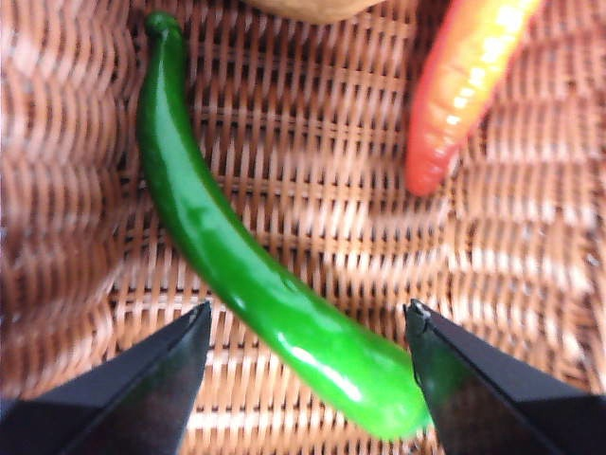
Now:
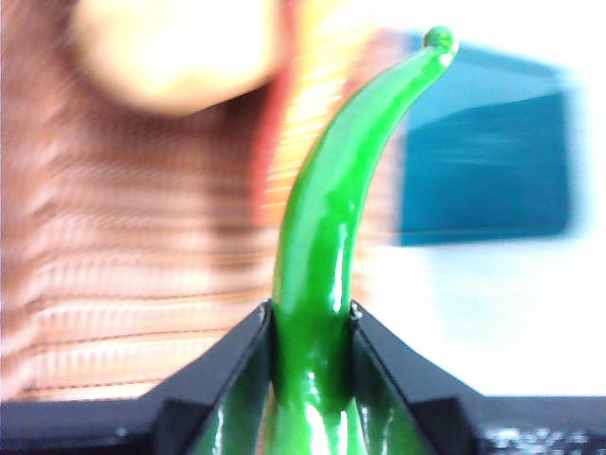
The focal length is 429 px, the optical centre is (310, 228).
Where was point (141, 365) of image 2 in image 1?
[257, 384]
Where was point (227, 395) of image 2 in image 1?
on the gripper
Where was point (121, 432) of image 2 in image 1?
on the gripper
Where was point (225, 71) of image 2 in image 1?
out of view
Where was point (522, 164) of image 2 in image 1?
out of view
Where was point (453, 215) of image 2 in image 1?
out of view
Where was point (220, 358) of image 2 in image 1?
on the gripper
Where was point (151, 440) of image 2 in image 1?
on the gripper
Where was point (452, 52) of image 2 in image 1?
out of view
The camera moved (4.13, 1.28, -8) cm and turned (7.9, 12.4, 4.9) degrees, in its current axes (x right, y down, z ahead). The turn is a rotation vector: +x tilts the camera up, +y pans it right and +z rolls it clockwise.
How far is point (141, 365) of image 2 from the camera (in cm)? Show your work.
In image 1: (257, 384)
Lens distortion: small
Without the rotation = (257, 384) rotated by (-7.9, -12.4, -4.9) degrees = (170, 474)
Disparity in y = 474 - 365 = 109 px
Pixels from centre = 474 - 228 = 246 px
Depth = (focal length * move down - pixels from centre * move ahead) / disparity = (429 * 1.28 - 246 * (-8)) / 109 = (549.12 - (-1968)) / 109 = 2517.12 / 109 = 23.1 cm
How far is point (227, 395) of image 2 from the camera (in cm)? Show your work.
In image 1: it moves with the camera, so can't triangulate
Estimated depth: about 8.5 cm
